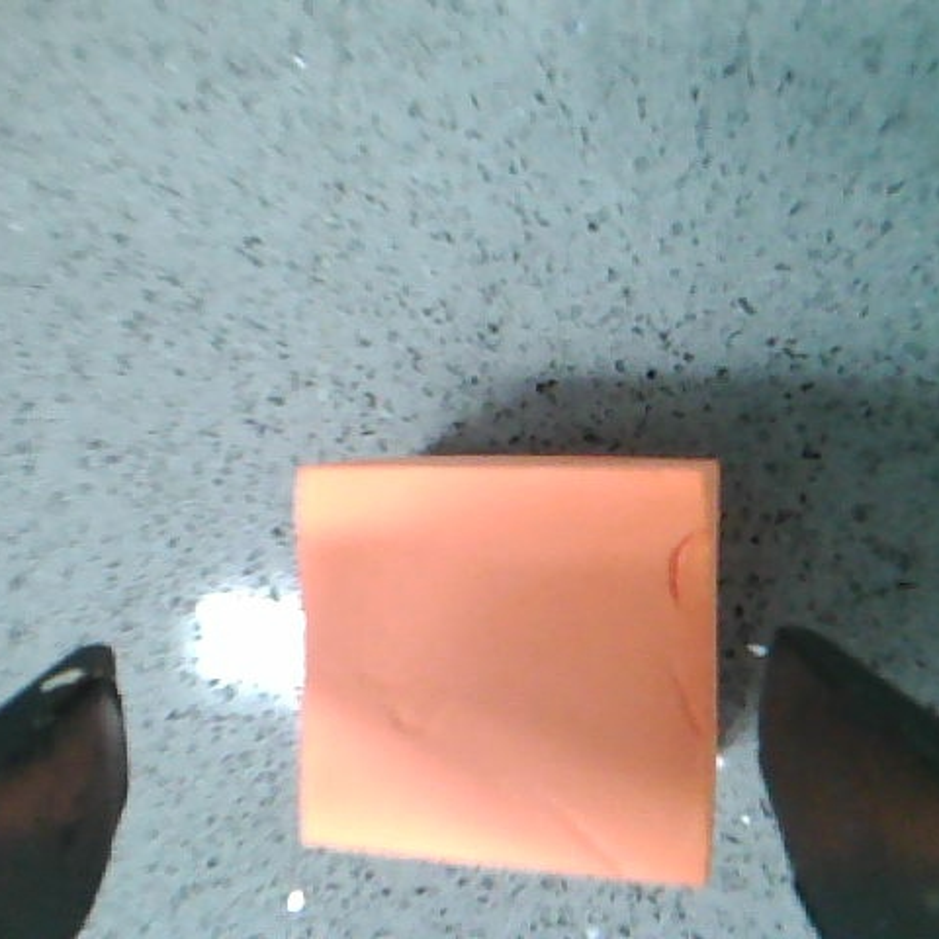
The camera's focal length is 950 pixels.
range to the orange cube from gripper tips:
0.7 cm.
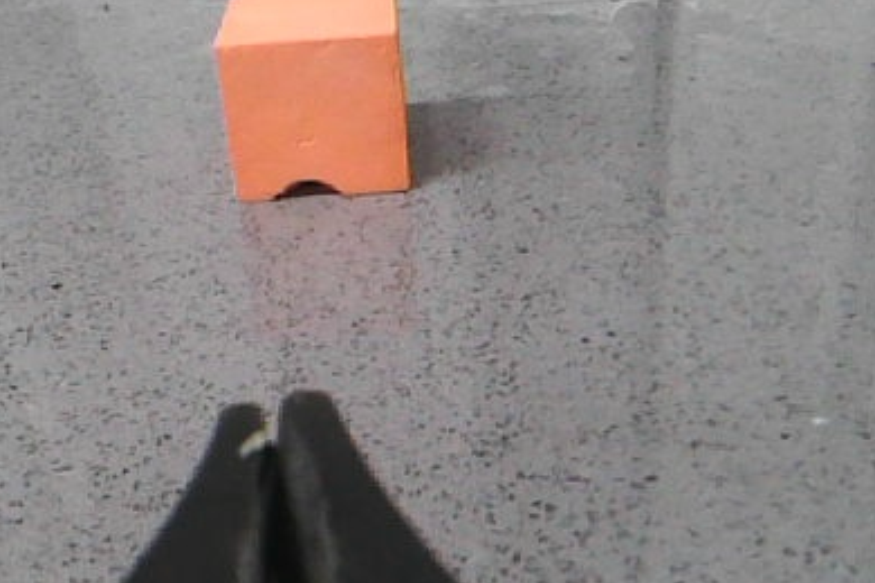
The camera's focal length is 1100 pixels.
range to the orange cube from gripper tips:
25.0 cm.
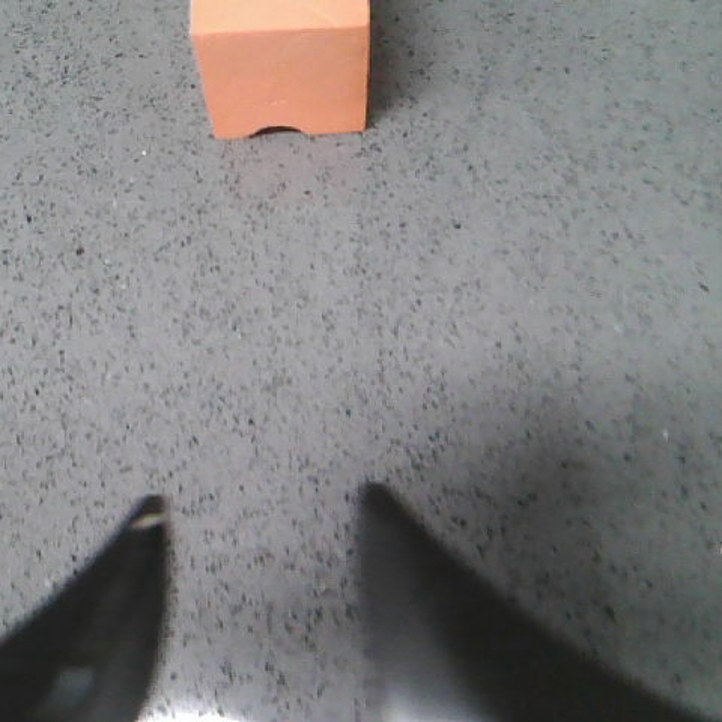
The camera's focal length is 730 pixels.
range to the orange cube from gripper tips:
20.0 cm.
